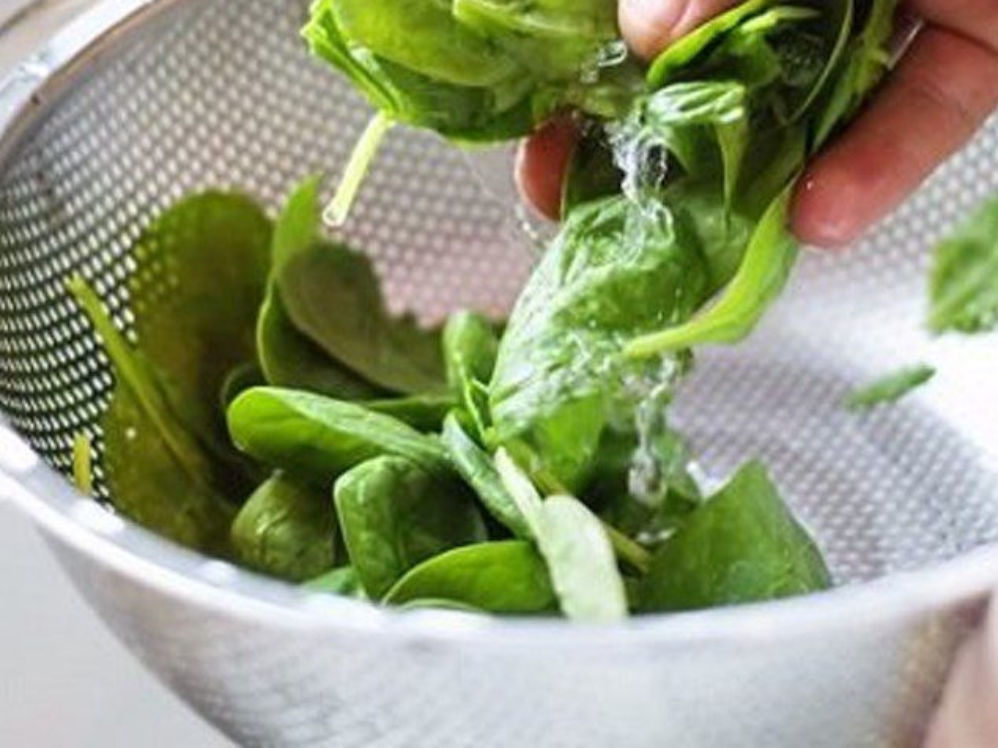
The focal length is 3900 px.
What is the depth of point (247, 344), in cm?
86.7
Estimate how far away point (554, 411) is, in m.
0.76
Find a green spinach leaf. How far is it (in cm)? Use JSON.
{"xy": [155, 446], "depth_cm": 83.0}
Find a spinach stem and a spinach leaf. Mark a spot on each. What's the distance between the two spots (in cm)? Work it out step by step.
Spinach stem: pixel (356, 170), depth ≈ 81.4 cm
Spinach leaf: pixel (591, 326), depth ≈ 76.4 cm
Gap in the image plane ≈ 5.8 cm
Depth gap = 81.4 - 76.4 = 5.0 cm
Total distance = √(gap in the image plane² + depth gap²) = √(5.8² + 5.0²) = 7.7 cm
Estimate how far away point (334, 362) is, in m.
0.85
